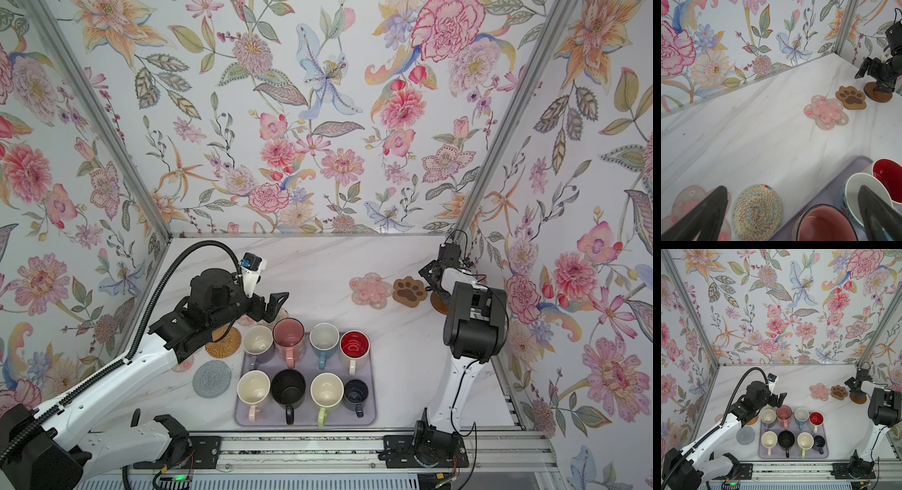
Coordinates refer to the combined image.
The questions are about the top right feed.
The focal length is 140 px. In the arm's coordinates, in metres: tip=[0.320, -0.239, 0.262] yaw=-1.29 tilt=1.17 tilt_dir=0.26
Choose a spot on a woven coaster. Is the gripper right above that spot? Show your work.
Woven coaster: at (757, 211)
Going straight down, the gripper lands at: (785, 225)
Offset right in the picture ≈ -0.062 m
Offset up in the picture ≈ 0.024 m
Picture right, in the arm's axes = (cos(yaw), sin(yaw)) = (cos(-1.29), sin(-1.29)) = (0.277, -0.961)
Picture up, in the arm's axes = (-sin(yaw), cos(yaw)) = (0.961, 0.277)
Move = offset right · picture right + offset up · picture up = -0.062 · (0.277, -0.961) + 0.024 · (0.961, 0.277) = (0.006, 0.066) m
Target = tip + move = (0.320, -0.239) + (0.006, 0.066) = (0.326, -0.173) m
Length of the move = √(0.006² + 0.066²) = 0.066 m
Lined up (within 0.02 m)? 0.066 ≥ 0.02, so no
